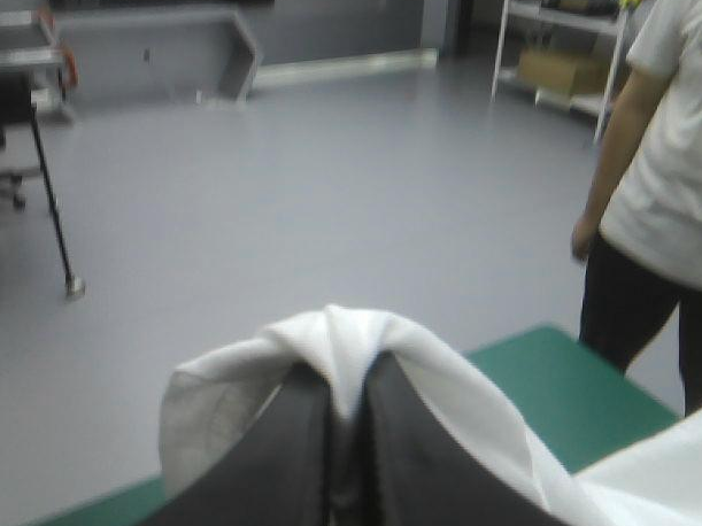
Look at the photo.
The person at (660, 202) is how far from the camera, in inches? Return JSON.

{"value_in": 43.5}

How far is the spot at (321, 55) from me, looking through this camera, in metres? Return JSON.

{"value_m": 4.810}

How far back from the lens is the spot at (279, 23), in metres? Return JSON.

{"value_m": 4.535}

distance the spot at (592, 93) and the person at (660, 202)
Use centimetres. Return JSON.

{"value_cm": 343.3}

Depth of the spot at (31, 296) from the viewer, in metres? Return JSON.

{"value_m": 2.368}

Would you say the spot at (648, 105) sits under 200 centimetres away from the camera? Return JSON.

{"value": true}

